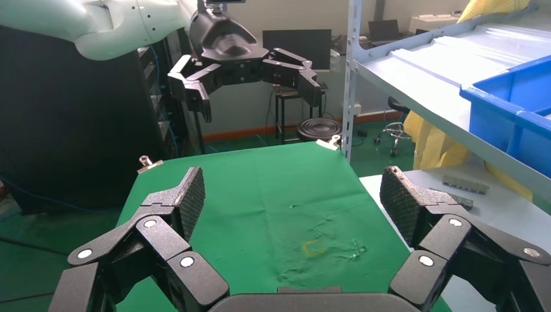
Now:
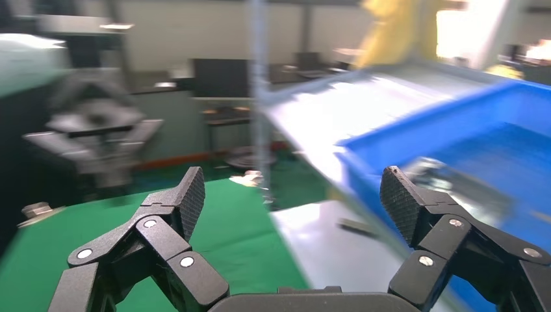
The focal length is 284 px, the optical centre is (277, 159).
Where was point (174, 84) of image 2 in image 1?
hidden
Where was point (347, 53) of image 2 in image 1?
[428, 20]
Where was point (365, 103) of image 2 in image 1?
[478, 56]
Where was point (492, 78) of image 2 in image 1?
out of view
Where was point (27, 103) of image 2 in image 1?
[126, 74]
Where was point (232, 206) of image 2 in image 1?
[317, 167]
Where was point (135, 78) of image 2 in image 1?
hidden
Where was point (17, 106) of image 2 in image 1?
[118, 77]
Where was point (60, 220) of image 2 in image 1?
[165, 170]
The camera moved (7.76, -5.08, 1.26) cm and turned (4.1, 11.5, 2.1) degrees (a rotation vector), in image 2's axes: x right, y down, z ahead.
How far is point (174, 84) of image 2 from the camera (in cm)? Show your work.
In image 1: hidden, so can't triangulate
Depth ≈ 222.4 cm
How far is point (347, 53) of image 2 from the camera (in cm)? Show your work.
In image 1: (428, 20)
Lens distortion: small
With the camera's turn undone = (428, 20) rotated by (-4.1, -11.5, -2.1) degrees = (354, 50)
Disparity in x = 354 - 347 = 7 px, too small to triangulate
Depth ≈ 302.3 cm
